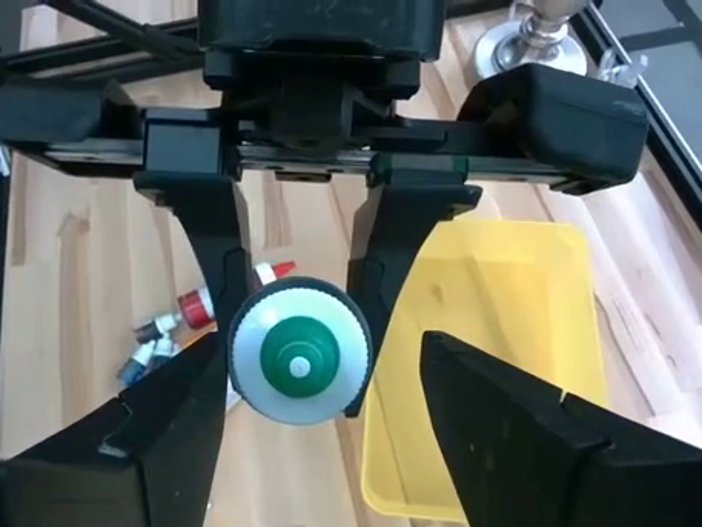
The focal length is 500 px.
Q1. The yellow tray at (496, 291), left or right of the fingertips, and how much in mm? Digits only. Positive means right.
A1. 196

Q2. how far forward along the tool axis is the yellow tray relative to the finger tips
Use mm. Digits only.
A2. 358

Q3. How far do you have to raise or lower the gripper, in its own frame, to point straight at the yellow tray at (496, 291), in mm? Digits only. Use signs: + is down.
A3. 134

